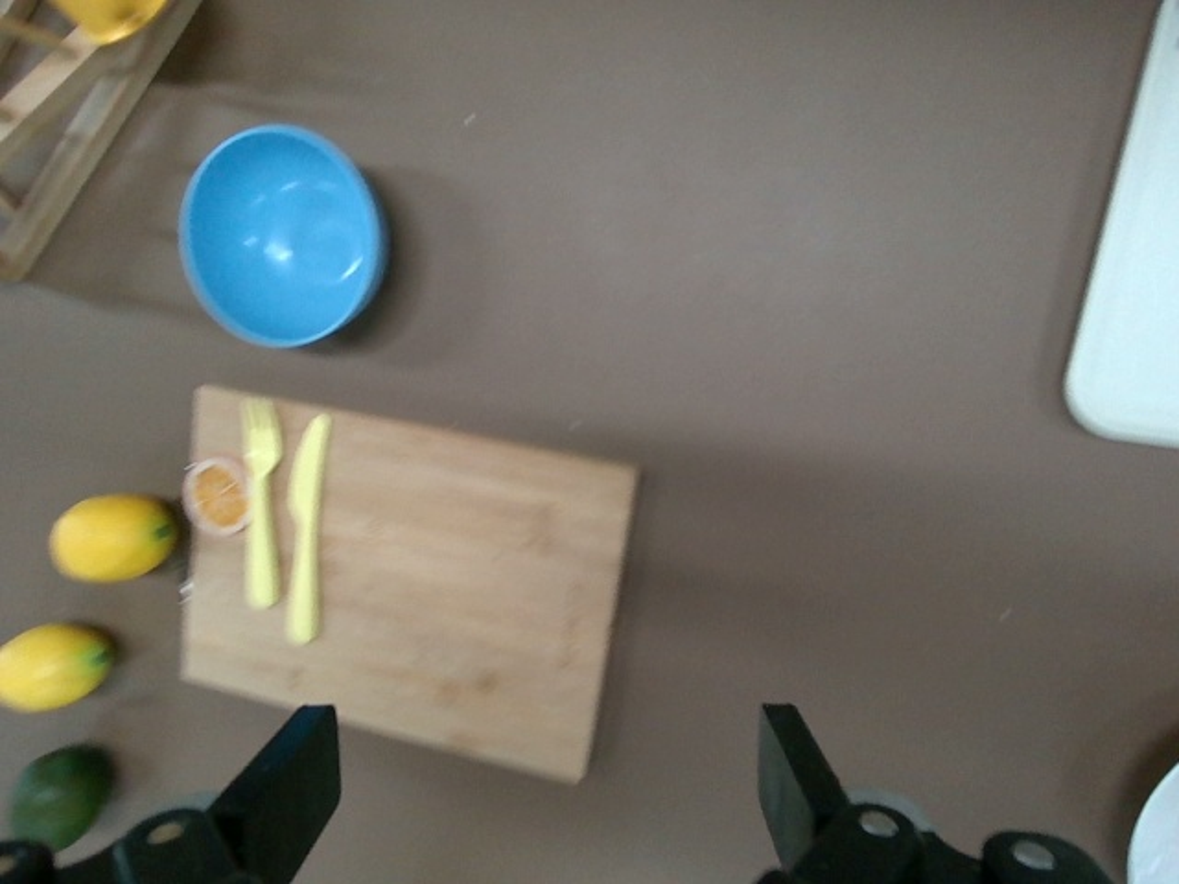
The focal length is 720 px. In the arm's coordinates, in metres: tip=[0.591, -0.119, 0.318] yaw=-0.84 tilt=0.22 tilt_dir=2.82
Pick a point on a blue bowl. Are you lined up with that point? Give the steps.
Blue bowl: at (284, 249)
Where the gripper would land: (671, 446)
Gap right in the image ≈ -0.269 m
Gap up in the image ≈ 0.139 m
Image right, in the arm's axes = (cos(yaw), sin(yaw)) = (cos(-0.84), sin(-0.84)) = (0.667, -0.745)
Image up, in the arm's axes = (-sin(yaw), cos(yaw)) = (0.745, 0.667)
Move = gap right · image right + gap up · image up = -0.269 · (0.667, -0.745) + 0.139 · (0.745, 0.667) = (-0.076, 0.293) m
New position = tip + move = (0.591, -0.119) + (-0.076, 0.293) = (0.515, 0.174) m
Distance to move = √((-0.076)² + 0.293²) = 0.303 m
Lined up (within 0.02 m)? 0.303 ≥ 0.02, so no
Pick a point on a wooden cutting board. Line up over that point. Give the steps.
Wooden cutting board: at (472, 551)
Where the gripper would land: (671, 446)
Gap right in the image ≈ -0.140 m
Gap up in the image ≈ -0.076 m
Image right, in the arm's axes = (cos(yaw), sin(yaw)) = (cos(-0.84), sin(-0.84)) = (0.667, -0.745)
Image up, in the arm's axes = (-sin(yaw), cos(yaw)) = (0.745, 0.667)
Move = gap right · image right + gap up · image up = -0.140 · (0.667, -0.745) + (-0.076) · (0.745, 0.667) = (-0.150, 0.054) m
New position = tip + move = (0.591, -0.119) + (-0.150, 0.054) = (0.441, -0.065) m
Distance to move = √((-0.150)² + 0.054²) = 0.159 m
Lined up to begin with (within 0.02 m)? 0.159 ≥ 0.02, so no
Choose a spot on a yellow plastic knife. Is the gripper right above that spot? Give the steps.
Yellow plastic knife: at (304, 496)
Where the gripper would land: (671, 446)
Gap right in the image ≈ -0.265 m
Gap up in the image ≈ -0.036 m
Image right, in the arm's axes = (cos(yaw), sin(yaw)) = (cos(-0.84), sin(-0.84)) = (0.667, -0.745)
Image up, in the arm's axes = (-sin(yaw), cos(yaw)) = (0.745, 0.667)
Move = gap right · image right + gap up · image up = -0.265 · (0.667, -0.745) + (-0.036) · (0.745, 0.667) = (-0.204, 0.173) m
New position = tip + move = (0.591, -0.119) + (-0.204, 0.173) = (0.387, 0.054) m
Distance to move = √((-0.204)² + 0.173²) = 0.267 m
Lined up (within 0.02 m)? 0.267 ≥ 0.02, so no
